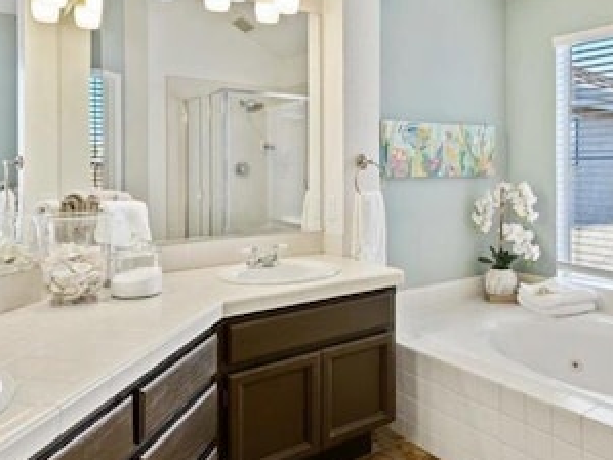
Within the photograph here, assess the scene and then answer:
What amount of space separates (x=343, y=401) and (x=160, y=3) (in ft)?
6.09

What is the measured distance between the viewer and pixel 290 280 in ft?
7.47

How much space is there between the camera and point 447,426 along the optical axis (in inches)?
94.7

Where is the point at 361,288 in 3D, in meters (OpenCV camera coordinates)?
(0.24, 0.23, 2.29)

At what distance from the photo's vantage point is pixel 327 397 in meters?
2.21

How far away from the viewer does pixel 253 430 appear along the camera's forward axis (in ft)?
6.72

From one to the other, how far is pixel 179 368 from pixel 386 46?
2.19 metres

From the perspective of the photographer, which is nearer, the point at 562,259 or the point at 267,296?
the point at 267,296

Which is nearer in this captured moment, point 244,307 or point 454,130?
point 244,307

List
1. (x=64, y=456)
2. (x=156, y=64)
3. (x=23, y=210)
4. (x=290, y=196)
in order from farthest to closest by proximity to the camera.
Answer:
(x=290, y=196)
(x=156, y=64)
(x=23, y=210)
(x=64, y=456)

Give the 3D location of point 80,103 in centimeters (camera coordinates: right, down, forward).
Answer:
(-83, -48, 212)

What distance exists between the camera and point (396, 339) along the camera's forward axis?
8.68ft

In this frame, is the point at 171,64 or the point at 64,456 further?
the point at 171,64

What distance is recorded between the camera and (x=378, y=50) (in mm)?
2861

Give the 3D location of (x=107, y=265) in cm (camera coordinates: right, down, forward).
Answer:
(-70, 12, 206)

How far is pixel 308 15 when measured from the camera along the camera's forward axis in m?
2.80

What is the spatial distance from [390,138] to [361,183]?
0.42 metres

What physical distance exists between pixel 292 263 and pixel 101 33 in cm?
125

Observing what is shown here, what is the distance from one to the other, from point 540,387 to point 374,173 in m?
1.32

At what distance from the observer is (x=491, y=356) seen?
250cm

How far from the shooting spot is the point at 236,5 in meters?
2.62

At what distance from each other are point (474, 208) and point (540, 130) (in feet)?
2.14

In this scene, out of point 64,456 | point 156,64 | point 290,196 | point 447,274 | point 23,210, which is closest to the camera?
point 64,456
